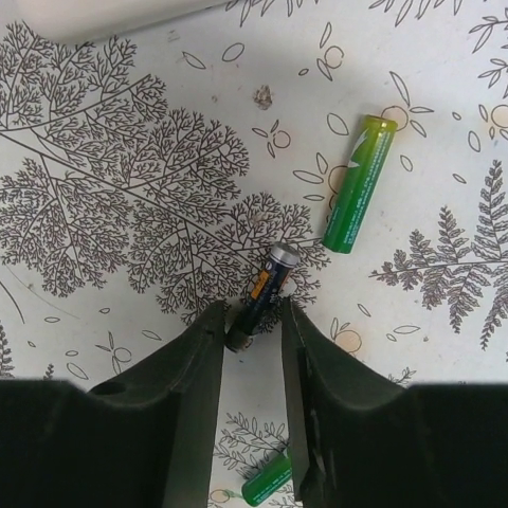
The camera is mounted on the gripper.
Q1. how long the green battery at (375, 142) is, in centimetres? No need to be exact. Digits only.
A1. 4

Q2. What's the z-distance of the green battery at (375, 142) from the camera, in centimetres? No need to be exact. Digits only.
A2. 12

